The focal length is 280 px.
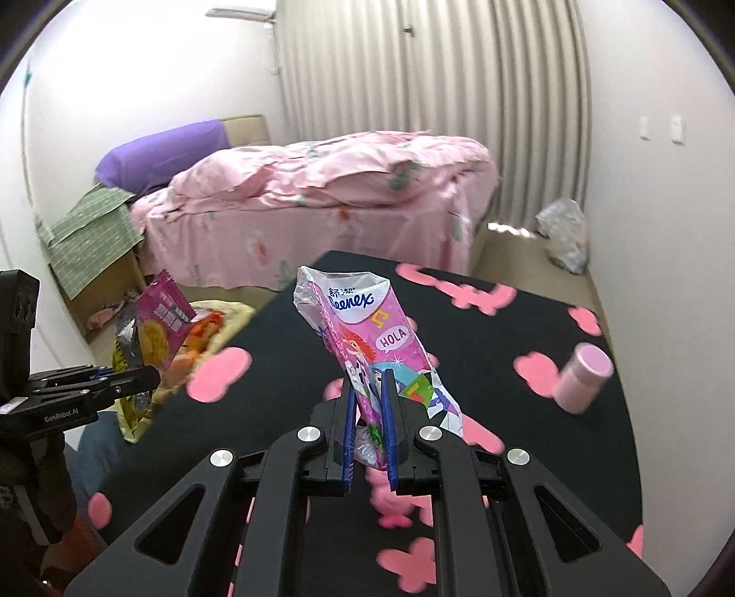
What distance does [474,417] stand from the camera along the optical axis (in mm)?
261

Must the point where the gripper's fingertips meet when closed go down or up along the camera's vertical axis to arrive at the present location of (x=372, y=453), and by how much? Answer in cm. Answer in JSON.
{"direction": "down", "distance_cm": 2.0}

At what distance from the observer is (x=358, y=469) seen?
217mm

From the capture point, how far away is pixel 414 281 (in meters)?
0.467

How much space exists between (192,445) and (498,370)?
1.147 feet

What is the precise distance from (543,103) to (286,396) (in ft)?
7.622

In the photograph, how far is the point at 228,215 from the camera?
2.534 ft

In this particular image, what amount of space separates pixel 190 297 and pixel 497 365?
143.9 centimetres

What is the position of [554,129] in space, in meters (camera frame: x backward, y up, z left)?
(-1.409, 1.294, -1.345)

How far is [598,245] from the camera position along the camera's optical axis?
122.0cm

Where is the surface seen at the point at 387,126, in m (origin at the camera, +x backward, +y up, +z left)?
(-2.059, 1.555, -0.162)

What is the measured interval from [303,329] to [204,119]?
96.55 inches

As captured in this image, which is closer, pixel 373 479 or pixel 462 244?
pixel 373 479

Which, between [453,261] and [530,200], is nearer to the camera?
[453,261]

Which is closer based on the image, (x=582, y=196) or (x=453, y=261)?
(x=453, y=261)

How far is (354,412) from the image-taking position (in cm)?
9.3

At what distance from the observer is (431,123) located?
185.1cm

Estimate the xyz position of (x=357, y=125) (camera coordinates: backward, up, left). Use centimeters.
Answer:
(-215.0, 163.9, 10.0)

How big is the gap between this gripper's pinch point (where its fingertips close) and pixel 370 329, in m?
0.027

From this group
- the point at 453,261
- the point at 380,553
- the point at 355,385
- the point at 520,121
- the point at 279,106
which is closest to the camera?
the point at 355,385

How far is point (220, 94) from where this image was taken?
5.593ft

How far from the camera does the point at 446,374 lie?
0.307 meters

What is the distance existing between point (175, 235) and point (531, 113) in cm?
236.7

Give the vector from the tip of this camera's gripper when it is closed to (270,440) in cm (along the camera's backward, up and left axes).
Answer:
(-10.6, -8.7, 9.3)

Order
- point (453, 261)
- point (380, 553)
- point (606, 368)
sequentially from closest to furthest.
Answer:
point (380, 553) < point (606, 368) < point (453, 261)

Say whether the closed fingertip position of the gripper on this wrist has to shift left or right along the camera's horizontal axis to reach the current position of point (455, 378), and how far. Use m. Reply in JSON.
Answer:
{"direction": "right", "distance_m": 0.097}

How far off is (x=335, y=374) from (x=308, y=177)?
0.474 m
